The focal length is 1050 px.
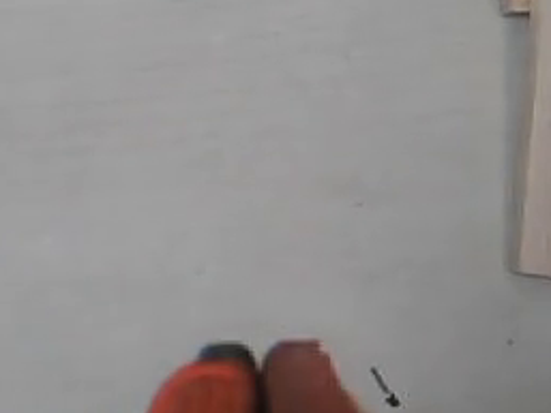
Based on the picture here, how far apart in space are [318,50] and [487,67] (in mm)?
60

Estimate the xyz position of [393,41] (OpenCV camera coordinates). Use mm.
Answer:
(38, -53, 336)

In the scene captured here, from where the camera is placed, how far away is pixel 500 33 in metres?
0.350

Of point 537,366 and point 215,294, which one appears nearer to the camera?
point 215,294

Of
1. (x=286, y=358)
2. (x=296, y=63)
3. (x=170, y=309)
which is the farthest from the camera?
(x=296, y=63)

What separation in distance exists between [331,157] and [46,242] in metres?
0.090

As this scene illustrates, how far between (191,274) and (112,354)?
1.23 inches

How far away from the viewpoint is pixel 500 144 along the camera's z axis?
34.4 cm

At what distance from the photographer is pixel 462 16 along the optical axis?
13.63 inches

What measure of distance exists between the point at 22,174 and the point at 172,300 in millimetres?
55

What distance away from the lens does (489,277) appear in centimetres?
33.5

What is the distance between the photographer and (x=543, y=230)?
0.343 metres

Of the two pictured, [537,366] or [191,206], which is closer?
[191,206]

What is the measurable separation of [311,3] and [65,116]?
87 millimetres

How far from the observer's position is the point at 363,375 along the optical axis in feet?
1.036

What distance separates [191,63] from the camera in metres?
0.312

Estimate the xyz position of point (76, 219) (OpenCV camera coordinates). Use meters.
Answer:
(-0.056, 0.004, 0.293)

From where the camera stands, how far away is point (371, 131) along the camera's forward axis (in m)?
0.329

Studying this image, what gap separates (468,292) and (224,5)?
4.59 inches

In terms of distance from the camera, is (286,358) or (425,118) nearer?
(286,358)

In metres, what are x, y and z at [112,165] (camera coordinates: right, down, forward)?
(-0.046, -0.012, 0.299)

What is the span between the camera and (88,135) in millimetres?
298

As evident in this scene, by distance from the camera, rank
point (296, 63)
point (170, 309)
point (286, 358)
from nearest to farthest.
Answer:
point (286, 358)
point (170, 309)
point (296, 63)
